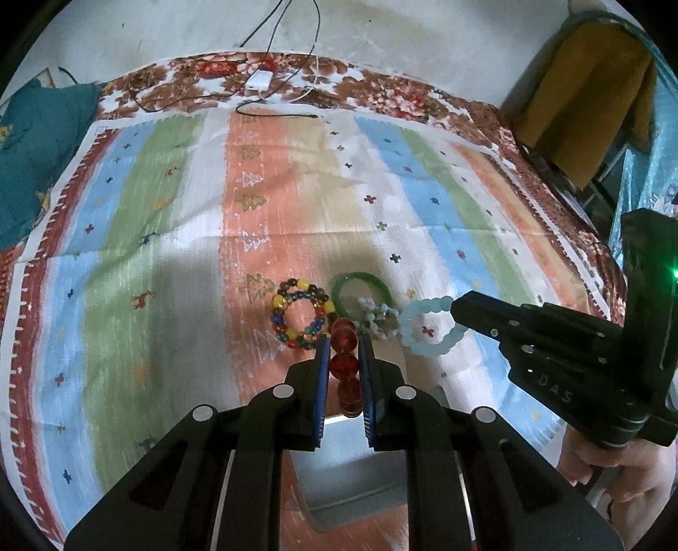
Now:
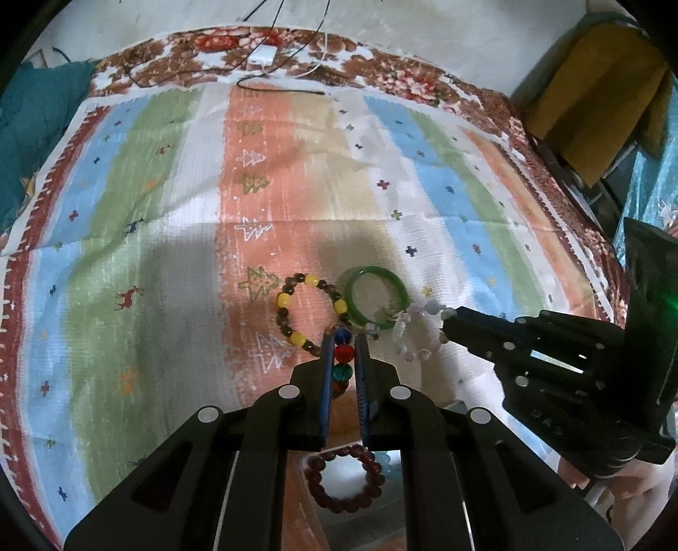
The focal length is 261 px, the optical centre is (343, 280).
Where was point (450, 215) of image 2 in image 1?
[434, 224]
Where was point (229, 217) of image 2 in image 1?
[231, 231]
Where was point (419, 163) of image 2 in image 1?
[405, 178]
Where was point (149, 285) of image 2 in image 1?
[160, 289]
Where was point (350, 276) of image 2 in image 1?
[337, 281]
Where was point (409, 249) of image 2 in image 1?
[393, 256]
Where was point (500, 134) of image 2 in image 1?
[490, 145]
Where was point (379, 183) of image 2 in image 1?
[366, 198]
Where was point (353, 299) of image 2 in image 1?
[340, 301]
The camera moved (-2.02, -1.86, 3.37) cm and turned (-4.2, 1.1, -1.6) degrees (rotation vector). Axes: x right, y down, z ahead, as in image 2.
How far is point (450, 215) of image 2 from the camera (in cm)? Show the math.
In image 1: (434, 224)
Lens distortion: too large to triangulate
Estimated depth ≈ 39.0 cm
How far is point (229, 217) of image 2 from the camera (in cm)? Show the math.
In image 1: (231, 231)
Lens distortion: too large to triangulate
Estimated depth ≈ 27.0 cm
